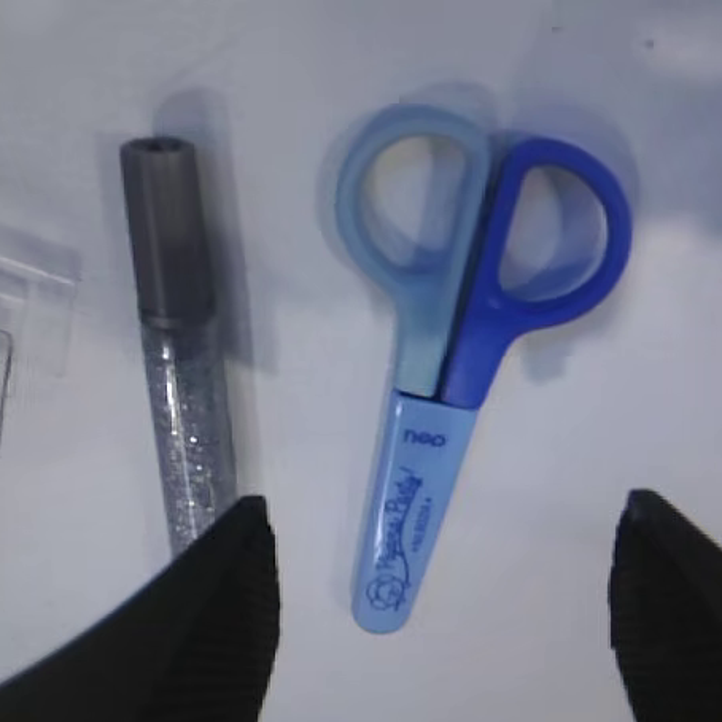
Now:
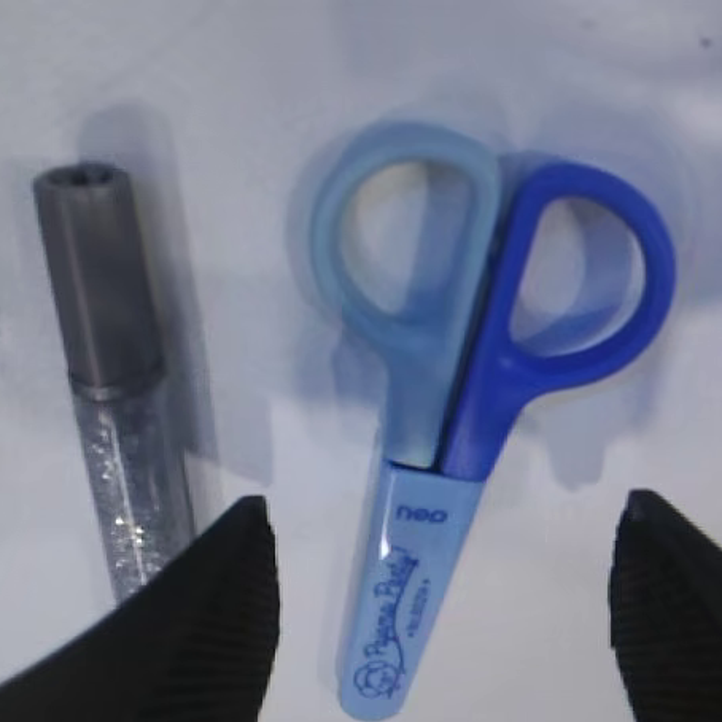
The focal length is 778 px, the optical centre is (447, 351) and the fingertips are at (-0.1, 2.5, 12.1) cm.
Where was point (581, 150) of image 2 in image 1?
[554, 128]
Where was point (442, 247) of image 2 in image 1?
[443, 208]
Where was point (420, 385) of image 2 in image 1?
[424, 326]
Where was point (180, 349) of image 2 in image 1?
[227, 294]
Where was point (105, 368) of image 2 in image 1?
[169, 301]
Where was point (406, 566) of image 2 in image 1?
[411, 485]
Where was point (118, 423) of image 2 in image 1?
[176, 350]
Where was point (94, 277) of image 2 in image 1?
[164, 224]
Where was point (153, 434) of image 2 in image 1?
[204, 362]
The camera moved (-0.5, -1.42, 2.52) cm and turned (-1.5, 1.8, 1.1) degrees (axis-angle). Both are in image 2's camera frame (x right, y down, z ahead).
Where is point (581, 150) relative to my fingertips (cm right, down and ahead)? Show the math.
In image 1: (554, 128)
Lens distortion: small
Corrected for the turn = (554, 128) rotated by (1.5, -1.8, -1.1) degrees = (525, 105)
Disparity in x = 525 − 581 = -56 px
Pixels from centre = 525 − 447 = 78 px
Depth = (focal length × move right − pixels from centre × move ahead) / disparity = (778 × (-0.5) − 78 × 2.52) / (-56) = (-389 − 196.56) / (-56) = -585.56 / (-56) = 10.5 cm
Right of the camera = (x − centre x) × depth / focal length = (581 − 447) × 10.5 / 778 = 1.8 cm
Down from the camera = (y − centre y) × depth / focal length = (150 − 351) × 10.5 / 778 = -2.7 cm
Offset = (right, down, depth) − fingertips = (1.8, -2.7, 10.5) − (-0.1, 2.5, 12.1) = (1.9, -5.2, -1.6) cm
If I closed now, would that point be between the fingertips? no
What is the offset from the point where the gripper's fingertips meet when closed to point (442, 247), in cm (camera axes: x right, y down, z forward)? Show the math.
In image 1: (443, 208)
Lens distortion: small
Corrected for the turn = (443, 208) rotated by (1.5, -1.8, -1.1) degrees = (416, 187)
Disparity in y = 187 − 247 = -60 px
Pixels from centre = 187 − 351 = -164 px
Depth = (focal length × move down − pixels from centre × move ahead) / disparity = (778 × (-1.42) − (-164) × 2.52) / (-60) = (-1104.76 − (-413.28)) / (-60) = -691.48 / (-60) = 11.5 cm
Right of the camera = (x − centre x) × depth / focal length = (442 − 447) × 11.5 / 778 = -0.1 cm
Down from the camera = (y − centre y) × depth / focal length = (247 − 351) × 11.5 / 778 = -1.5 cm
Offset = (right, down, depth) − fingertips = (-0.1, -1.5, 11.5) − (-0.1, 2.5, 12.1) = (0.0, -4.0, -0.6) cm
If I closed now, would that point be between the fingertips? no
